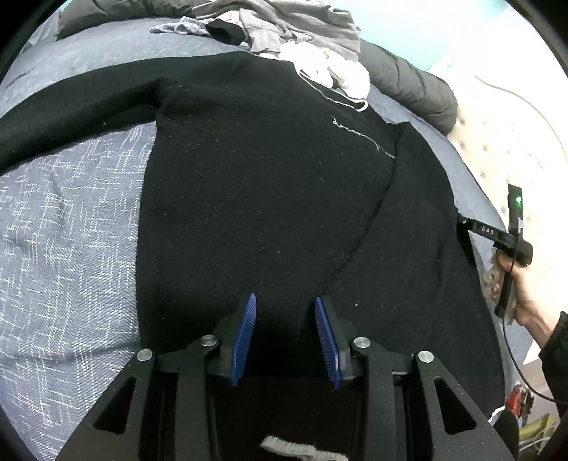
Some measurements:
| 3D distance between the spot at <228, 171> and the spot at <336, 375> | 12.2 cm |
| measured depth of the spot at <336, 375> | 6.4 cm |
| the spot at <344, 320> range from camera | 9.1 cm |
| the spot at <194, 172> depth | 11.7 cm |
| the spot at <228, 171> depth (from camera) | 12.8 cm |
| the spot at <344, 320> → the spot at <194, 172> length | 11.3 cm |
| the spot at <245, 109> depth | 15.8 cm |
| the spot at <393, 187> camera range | 20.9 cm |
